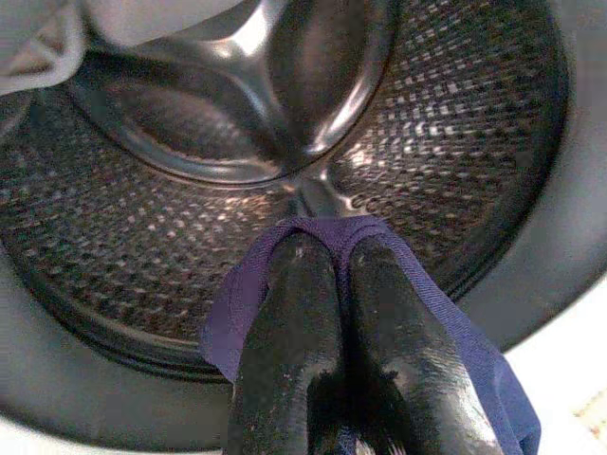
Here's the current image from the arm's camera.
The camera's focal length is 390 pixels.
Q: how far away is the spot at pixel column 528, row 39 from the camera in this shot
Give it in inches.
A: Approximately 12.4 in
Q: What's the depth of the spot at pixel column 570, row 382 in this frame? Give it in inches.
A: Approximately 10.9 in
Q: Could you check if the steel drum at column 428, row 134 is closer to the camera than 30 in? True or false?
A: True
